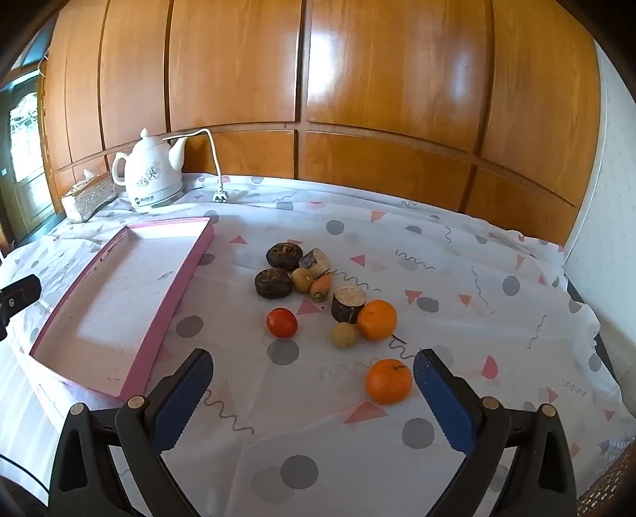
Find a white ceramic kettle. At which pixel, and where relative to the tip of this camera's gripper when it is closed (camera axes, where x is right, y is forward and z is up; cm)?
(153,177), offset (-36.4, 30.8, 26.3)

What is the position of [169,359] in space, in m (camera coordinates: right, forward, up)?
(-0.142, 0.202, -0.081)

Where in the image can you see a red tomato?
(281, 322)

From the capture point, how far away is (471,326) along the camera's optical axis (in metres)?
0.262

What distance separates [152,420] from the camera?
54mm

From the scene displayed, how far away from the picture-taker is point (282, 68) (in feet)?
1.238

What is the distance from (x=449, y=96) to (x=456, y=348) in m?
0.470

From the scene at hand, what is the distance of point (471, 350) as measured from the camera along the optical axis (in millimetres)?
234

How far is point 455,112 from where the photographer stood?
0.353 m

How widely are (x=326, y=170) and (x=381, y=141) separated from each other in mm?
140

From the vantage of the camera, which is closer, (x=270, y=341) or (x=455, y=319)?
(x=270, y=341)

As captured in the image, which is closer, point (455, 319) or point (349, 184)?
point (455, 319)

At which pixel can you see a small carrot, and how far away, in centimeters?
(321, 286), 28.3 centimeters

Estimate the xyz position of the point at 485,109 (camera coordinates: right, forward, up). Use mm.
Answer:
(360, 322, 351)

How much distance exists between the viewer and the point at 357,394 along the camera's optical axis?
19.6cm

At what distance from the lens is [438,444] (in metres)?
0.153

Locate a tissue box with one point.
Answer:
(90, 197)

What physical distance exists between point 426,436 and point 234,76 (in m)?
0.698

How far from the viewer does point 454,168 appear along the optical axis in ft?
1.406

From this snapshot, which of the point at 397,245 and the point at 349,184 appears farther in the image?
the point at 349,184

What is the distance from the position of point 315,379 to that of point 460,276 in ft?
0.924

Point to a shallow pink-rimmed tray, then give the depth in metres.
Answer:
(191,259), 0.290 metres
